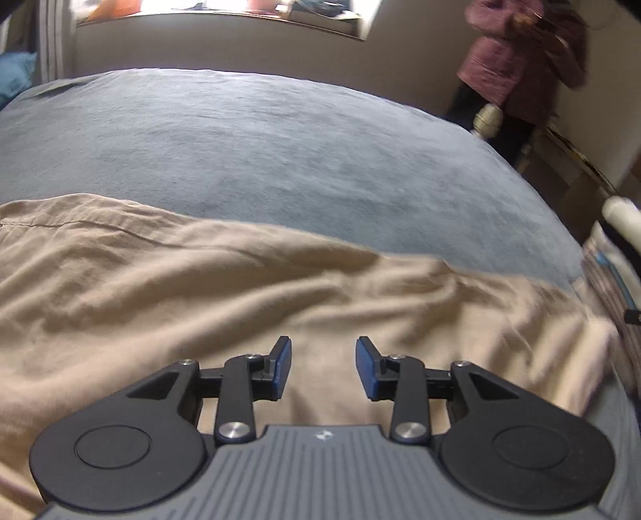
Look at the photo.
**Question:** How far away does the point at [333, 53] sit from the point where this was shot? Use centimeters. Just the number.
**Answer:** 117.3

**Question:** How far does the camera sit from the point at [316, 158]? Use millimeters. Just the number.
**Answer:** 363

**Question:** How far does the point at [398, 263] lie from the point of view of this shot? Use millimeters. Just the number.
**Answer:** 260

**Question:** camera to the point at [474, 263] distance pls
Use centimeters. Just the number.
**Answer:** 31.7

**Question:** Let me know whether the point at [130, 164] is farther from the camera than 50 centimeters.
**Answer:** No

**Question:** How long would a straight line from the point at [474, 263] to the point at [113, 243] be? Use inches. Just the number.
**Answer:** 14.0

